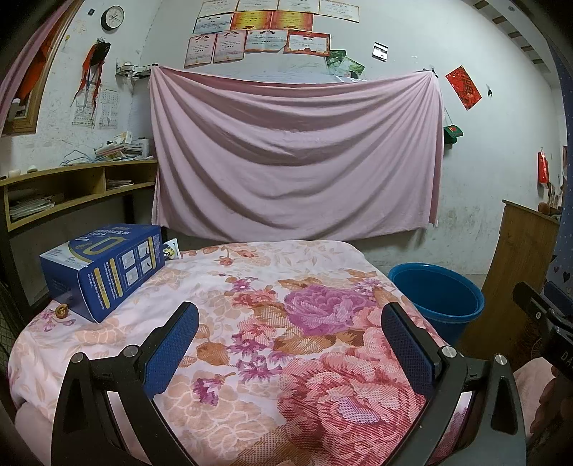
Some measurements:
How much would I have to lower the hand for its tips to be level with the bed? 84 millimetres
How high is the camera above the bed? 155 millimetres
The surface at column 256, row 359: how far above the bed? 0 millimetres
